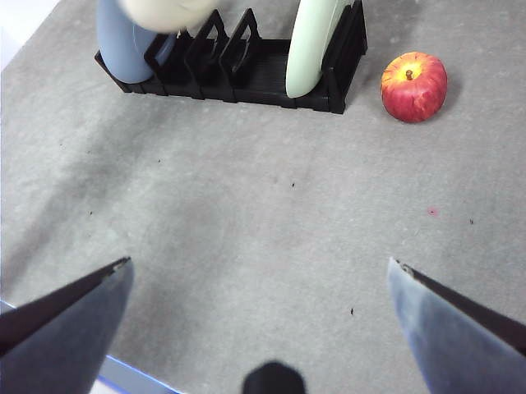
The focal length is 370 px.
wrist camera vertical offset from the tool axis to the apple at [413, 86]
Measure in centimetres.
3.8 cm up
Is the gripper more to the left than the apple at [413, 86] is?
Yes
Would the apple at [413, 86] remain out ahead of the end effector after it moves 20 cm forward?
Yes
